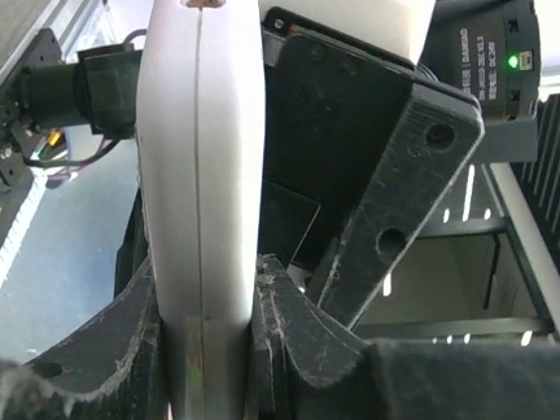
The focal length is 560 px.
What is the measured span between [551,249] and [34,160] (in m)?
4.57

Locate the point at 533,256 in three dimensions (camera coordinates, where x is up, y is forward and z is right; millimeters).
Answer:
(-347, 4518, 1934)

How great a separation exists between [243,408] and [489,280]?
5.06 metres

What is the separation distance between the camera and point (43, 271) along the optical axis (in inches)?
22.17

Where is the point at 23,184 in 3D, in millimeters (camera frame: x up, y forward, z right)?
(25, 529, -253)

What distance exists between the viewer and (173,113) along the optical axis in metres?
0.07

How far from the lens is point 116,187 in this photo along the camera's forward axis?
30.80 inches

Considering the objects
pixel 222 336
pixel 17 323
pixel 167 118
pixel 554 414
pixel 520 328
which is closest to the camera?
pixel 554 414

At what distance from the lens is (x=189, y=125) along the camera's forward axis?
0.222 feet

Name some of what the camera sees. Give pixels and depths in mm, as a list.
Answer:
- remote control (202,193): 73 mm

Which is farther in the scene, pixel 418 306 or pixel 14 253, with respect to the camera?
pixel 418 306

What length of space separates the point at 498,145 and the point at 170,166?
3.548ft

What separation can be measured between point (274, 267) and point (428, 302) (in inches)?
190.40

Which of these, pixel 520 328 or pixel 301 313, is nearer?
pixel 301 313

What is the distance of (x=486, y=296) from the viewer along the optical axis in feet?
15.75

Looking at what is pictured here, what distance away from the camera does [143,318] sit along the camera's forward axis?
0.09 metres

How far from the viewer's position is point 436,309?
473.5 centimetres

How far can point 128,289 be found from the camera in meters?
0.10
